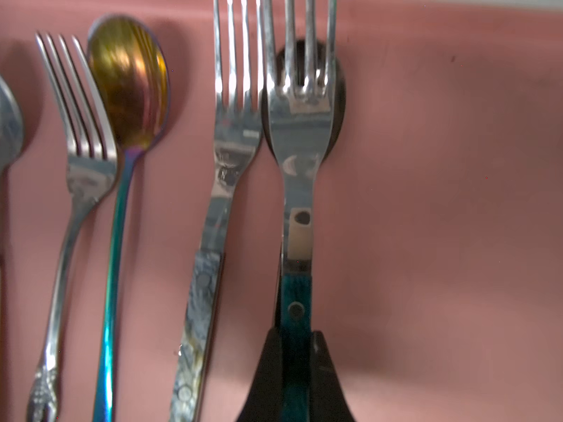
- viewer distance to the pink tray at (475, 218): 103 mm
- pixel (486, 19) distance from viewpoint: 103 mm
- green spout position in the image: Not visible
- pixel of the gold spoon: (129, 79)
- silver fork position in the image: (298, 146)
